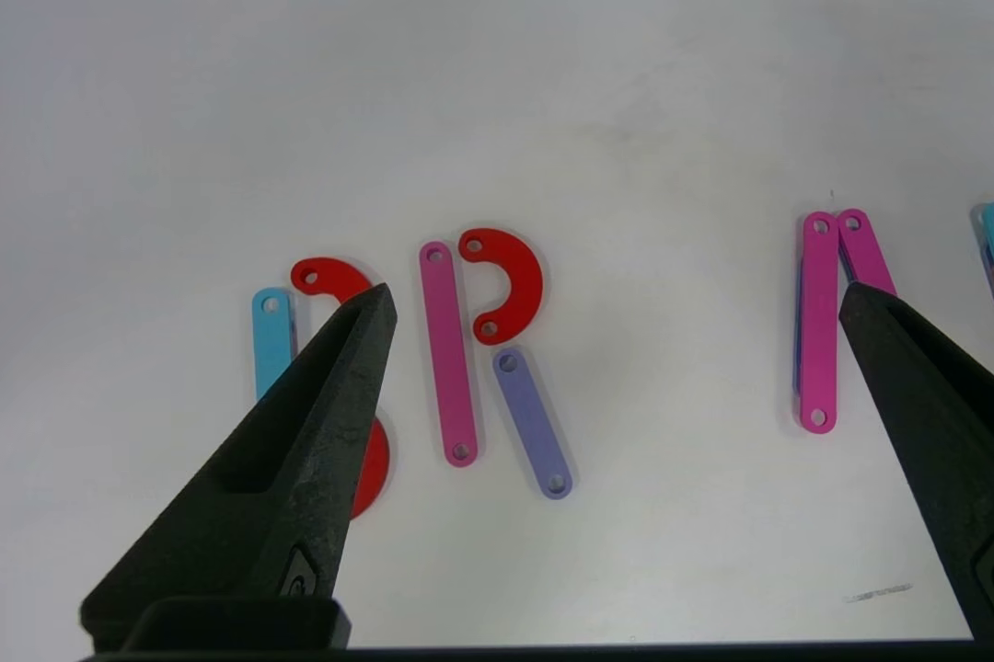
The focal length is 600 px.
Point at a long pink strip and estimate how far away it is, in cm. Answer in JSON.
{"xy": [818, 260], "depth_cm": 34.7}
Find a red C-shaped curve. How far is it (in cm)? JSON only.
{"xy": [487, 245], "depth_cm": 35.0}
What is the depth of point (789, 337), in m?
0.347
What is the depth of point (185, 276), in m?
0.345
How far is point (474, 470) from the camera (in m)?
0.326
